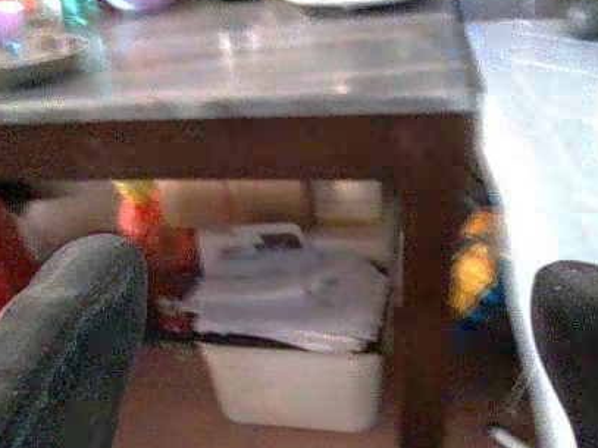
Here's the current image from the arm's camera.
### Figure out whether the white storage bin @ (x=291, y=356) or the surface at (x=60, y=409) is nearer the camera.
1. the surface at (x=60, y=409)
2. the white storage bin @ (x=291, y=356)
1

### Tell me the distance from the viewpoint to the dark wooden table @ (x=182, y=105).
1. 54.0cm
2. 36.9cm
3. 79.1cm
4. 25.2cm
1

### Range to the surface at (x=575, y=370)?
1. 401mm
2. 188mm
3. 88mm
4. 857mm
3

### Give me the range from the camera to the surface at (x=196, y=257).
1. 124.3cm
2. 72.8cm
1

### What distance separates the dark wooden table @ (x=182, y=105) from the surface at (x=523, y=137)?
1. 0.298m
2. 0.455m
1

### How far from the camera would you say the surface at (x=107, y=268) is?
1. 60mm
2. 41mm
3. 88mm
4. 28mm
3

